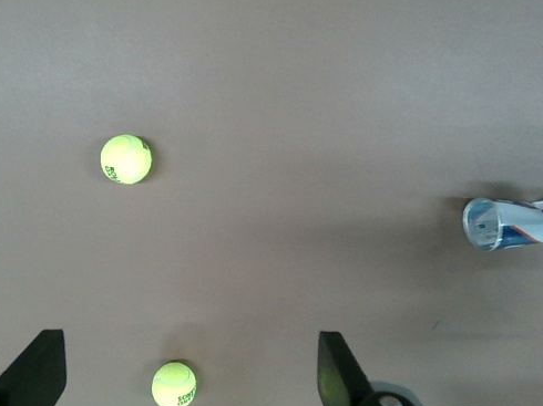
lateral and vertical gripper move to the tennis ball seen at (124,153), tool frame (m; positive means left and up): 0.11, 0.08
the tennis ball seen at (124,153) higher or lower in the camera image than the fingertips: higher
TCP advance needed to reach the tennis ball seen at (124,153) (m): 0.41
